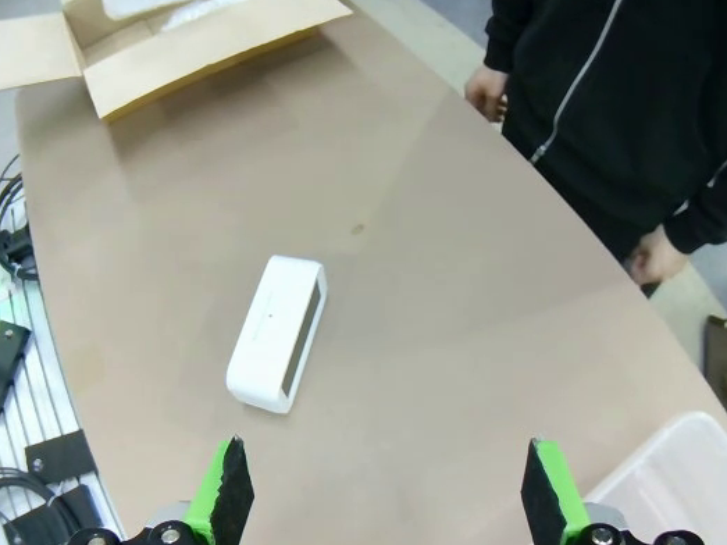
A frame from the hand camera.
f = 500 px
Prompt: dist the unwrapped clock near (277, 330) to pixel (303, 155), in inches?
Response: Somewhere around 10.7 inches.

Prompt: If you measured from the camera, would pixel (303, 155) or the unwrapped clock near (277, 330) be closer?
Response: The unwrapped clock near (277, 330) is in front.

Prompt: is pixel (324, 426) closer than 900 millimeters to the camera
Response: Yes.

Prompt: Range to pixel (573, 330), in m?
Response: 0.501 meters or so.

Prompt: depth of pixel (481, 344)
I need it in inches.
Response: I'd estimate 19.4 inches.

